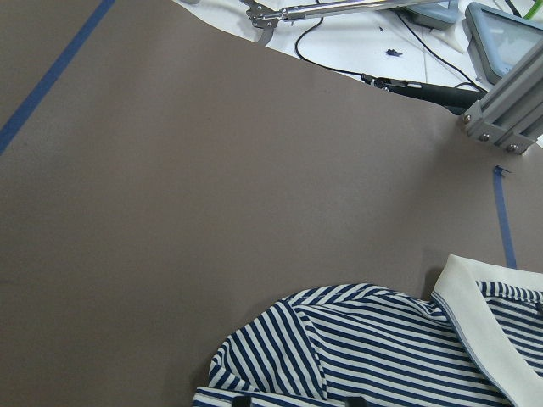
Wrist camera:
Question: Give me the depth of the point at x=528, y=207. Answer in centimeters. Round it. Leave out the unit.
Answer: 38

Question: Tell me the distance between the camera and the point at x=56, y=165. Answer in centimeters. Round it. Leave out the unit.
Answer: 26

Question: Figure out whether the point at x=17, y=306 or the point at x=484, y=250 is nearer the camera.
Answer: point at x=17, y=306

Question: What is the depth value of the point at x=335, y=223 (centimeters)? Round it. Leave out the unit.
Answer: 30

